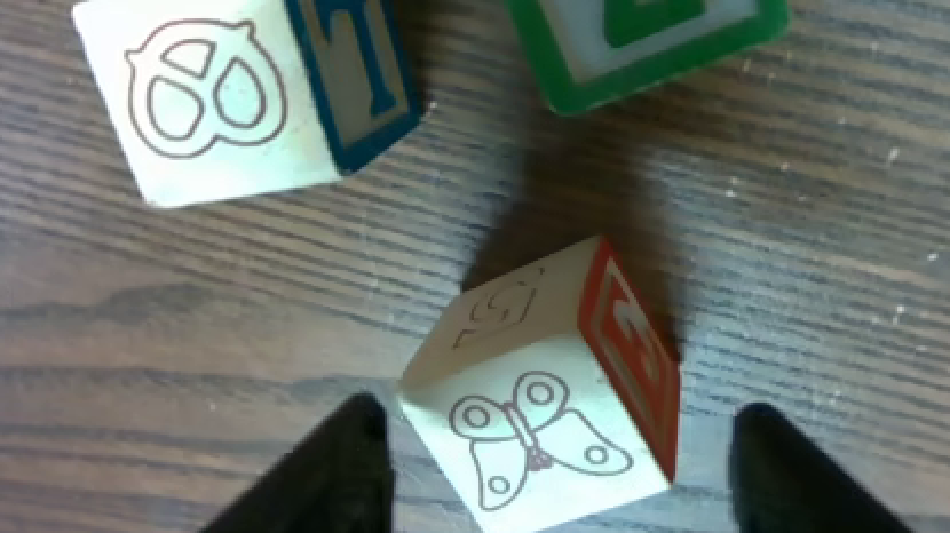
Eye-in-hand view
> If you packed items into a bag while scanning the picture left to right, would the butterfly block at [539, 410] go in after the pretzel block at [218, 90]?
yes
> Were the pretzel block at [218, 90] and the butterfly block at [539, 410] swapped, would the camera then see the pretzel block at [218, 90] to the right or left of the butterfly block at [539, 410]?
right
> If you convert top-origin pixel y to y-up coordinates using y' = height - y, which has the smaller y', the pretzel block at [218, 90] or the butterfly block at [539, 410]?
the butterfly block
